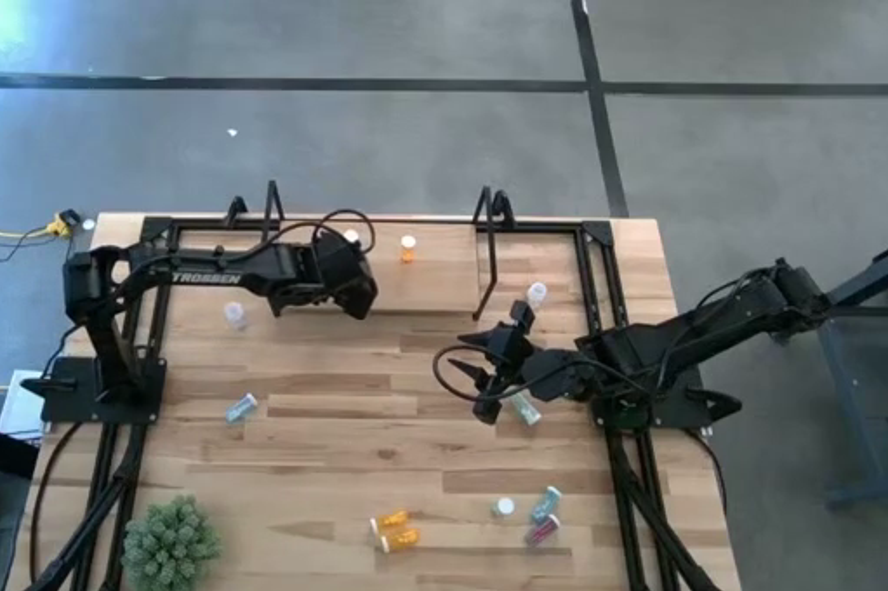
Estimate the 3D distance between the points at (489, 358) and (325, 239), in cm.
34.6
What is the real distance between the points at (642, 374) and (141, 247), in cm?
64.9
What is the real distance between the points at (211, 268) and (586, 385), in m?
0.504
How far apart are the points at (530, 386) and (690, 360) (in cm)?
27.7
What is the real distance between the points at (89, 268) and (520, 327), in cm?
59.1
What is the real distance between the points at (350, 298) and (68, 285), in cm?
42.8
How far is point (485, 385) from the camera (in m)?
0.791
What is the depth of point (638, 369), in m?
0.687
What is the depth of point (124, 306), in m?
0.700
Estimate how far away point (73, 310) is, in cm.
68.4
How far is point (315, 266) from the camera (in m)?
0.819
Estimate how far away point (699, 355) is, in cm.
82.7
